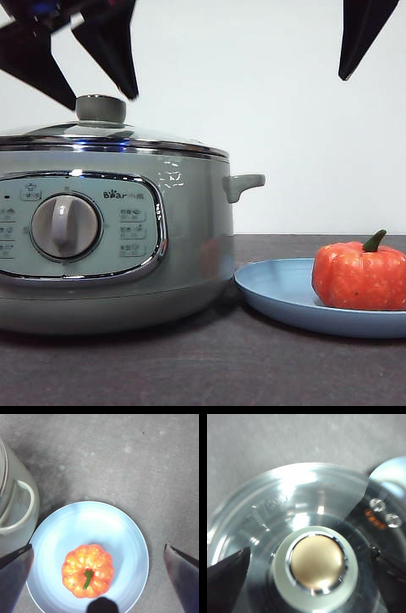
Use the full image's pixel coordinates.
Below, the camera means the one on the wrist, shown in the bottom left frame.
Robot self-check: advance 200 millimeters in gripper direction; still short of the pumpkin at <87, 570>?
1. No
2. Yes
=> 1
I need to center on the pumpkin at <87, 570>. Shift left or right?
1. right
2. left
=> 2
